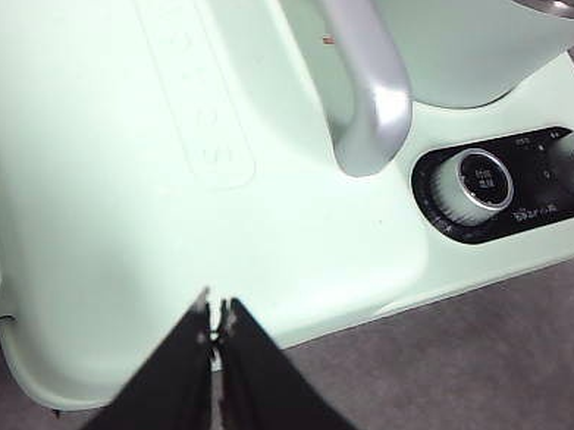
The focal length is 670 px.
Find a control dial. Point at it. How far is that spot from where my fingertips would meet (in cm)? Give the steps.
Where the fingertips would meet: pixel (221, 322), depth: about 12.3 cm
Control dial: pixel (471, 187), depth: about 31.3 cm
Forward = object depth - fingertip depth = 31.3 - 12.3 = 19.0 cm
Right of the fingertips: about 11.9 cm
Down from the fingertips: about -1.8 cm
Distance = sqrt(forward^2 + right^2 + down^2) = sqrt(19.0^2 + 11.9^2 + (-1.8)^2) = 22.5 cm
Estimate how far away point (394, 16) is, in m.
0.319
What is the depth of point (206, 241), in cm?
24.1
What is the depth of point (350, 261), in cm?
25.8
